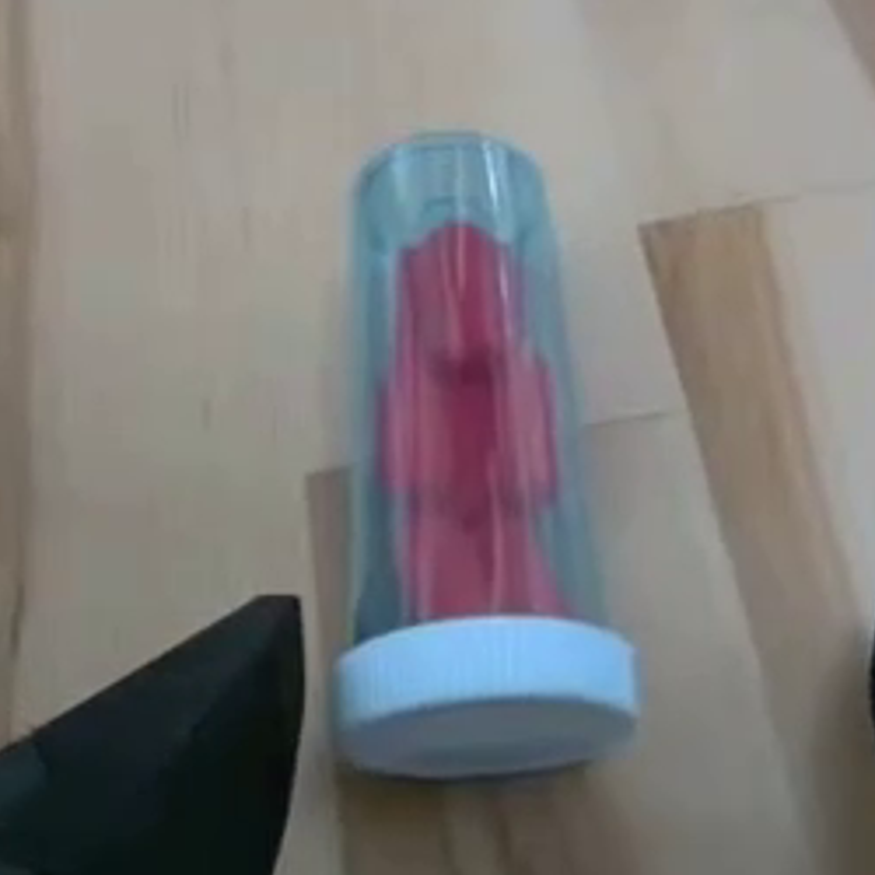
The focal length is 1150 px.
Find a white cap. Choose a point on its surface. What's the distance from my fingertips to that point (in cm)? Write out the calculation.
Where the fingertips would meet: pixel (596, 643), depth ≈ 10.9 cm
White cap: pixel (491, 694), depth ≈ 9.1 cm
Forward = object depth - fingertip depth = 9.1 - 10.9 = -1.8 cm
Right of the fingertips ≈ -1.0 cm
Down from the fingertips ≈ 0.1 cm
Total distance = √(forward² + right² + down²) = √((-1.8)² + (-1.0)² + 0.1²) = 2.1 cm
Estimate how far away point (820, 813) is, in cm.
10.8
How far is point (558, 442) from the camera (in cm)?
11.7
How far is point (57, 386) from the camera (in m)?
0.136
